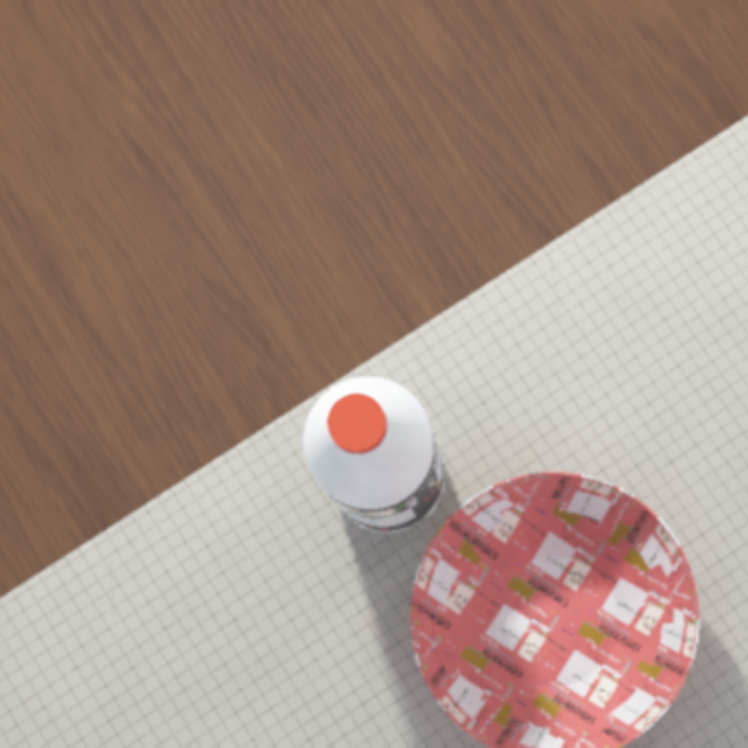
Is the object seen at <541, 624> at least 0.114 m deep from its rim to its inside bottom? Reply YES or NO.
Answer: NO
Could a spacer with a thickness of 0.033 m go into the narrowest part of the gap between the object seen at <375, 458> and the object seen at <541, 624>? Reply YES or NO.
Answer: NO
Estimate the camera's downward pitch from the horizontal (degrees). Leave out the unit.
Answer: 78
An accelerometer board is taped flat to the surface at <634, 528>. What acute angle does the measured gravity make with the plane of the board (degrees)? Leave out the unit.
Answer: 37
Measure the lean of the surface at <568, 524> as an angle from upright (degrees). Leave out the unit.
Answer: 46
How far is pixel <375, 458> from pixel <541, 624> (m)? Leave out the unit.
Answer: 0.207
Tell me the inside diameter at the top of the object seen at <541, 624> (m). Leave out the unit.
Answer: 0.163
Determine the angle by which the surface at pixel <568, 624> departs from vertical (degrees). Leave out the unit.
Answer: 90
